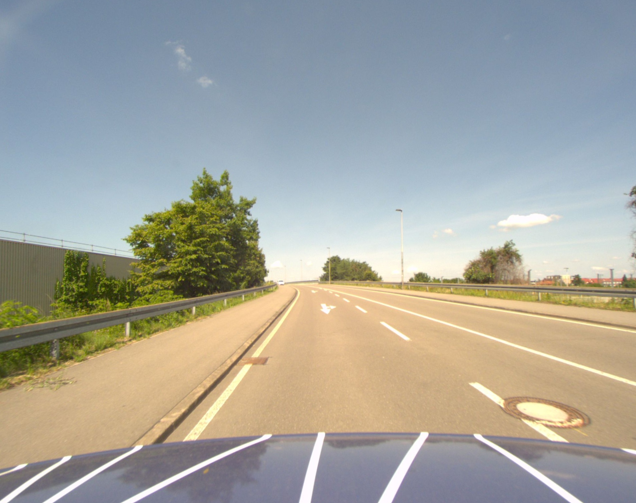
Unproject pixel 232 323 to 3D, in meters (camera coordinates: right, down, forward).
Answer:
(-3.04, 2.57, 10.69)

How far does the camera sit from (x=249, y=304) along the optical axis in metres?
17.6

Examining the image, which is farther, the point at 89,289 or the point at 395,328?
the point at 89,289

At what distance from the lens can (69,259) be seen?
28166 millimetres

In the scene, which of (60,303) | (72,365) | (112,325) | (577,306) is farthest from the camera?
(60,303)

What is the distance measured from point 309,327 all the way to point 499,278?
61.0ft

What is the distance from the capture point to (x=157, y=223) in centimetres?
1846

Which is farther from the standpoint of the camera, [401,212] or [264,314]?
[401,212]

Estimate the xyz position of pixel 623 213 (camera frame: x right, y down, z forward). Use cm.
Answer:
(1250, -154, 1249)

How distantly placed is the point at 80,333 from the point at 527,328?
10977 mm

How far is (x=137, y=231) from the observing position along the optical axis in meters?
18.9

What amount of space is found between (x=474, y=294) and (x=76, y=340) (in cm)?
2030

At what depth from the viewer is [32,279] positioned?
24890 millimetres

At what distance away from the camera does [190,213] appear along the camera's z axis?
19379mm

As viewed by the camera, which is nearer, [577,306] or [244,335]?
[244,335]

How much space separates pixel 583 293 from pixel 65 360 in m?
16.1

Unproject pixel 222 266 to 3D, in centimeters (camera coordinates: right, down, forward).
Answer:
(-650, 106, 2097)

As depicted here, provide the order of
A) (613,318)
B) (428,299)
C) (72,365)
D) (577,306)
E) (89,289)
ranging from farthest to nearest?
(89,289) → (428,299) → (577,306) → (613,318) → (72,365)

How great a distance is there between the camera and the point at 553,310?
1175 cm

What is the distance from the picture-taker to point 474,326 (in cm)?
917

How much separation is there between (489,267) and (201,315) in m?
20.8

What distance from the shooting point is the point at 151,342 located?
24.1 feet

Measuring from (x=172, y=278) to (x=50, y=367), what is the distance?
14.4m
